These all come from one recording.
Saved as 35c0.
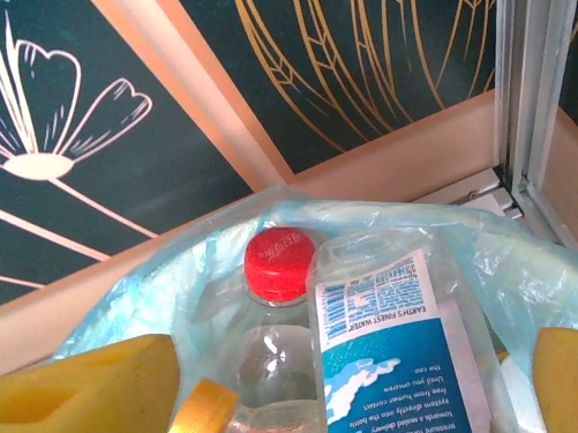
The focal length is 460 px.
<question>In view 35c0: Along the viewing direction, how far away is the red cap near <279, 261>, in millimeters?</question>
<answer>184 mm.</answer>
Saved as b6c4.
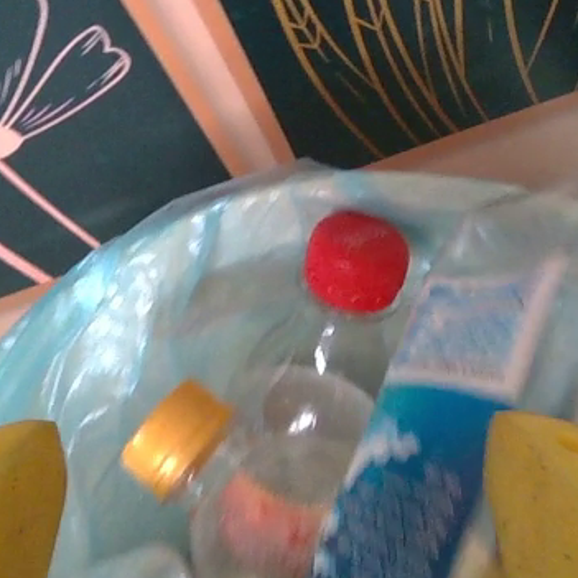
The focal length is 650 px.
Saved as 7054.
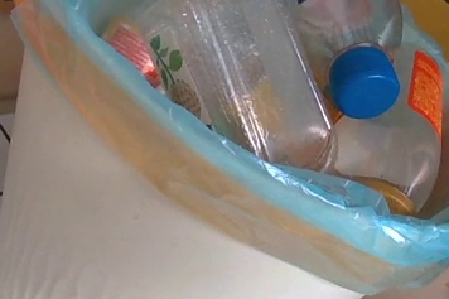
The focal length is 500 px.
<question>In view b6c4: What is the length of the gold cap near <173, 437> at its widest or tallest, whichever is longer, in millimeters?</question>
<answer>29 mm.</answer>
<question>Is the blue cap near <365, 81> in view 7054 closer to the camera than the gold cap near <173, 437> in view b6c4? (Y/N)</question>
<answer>N.</answer>
